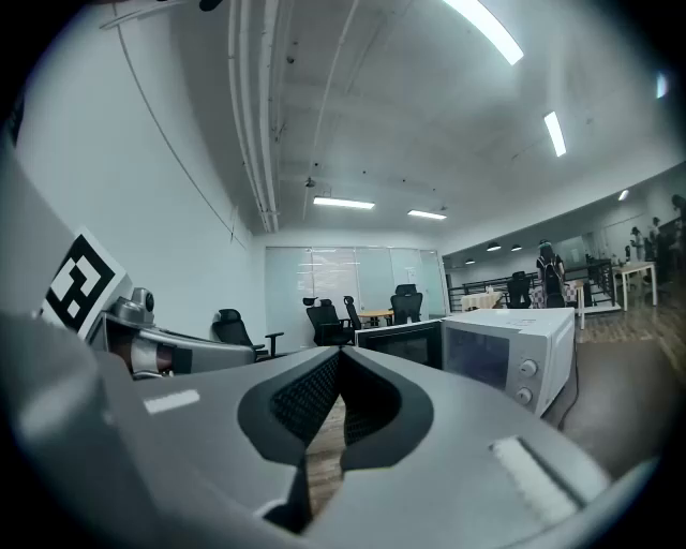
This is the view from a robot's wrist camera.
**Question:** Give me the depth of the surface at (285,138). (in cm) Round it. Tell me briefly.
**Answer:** About 235 centimetres from the camera.

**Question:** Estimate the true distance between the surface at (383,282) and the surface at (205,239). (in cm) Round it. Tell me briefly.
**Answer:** approx 398 centimetres

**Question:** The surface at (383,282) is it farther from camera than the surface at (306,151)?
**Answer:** yes

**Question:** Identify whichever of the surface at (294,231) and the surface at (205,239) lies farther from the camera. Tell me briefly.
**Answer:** The surface at (294,231) is further away.

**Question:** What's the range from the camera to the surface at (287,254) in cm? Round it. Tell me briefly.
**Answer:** Close to 378 centimetres.

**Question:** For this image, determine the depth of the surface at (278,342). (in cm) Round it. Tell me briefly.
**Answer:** I'd estimate 330 centimetres.

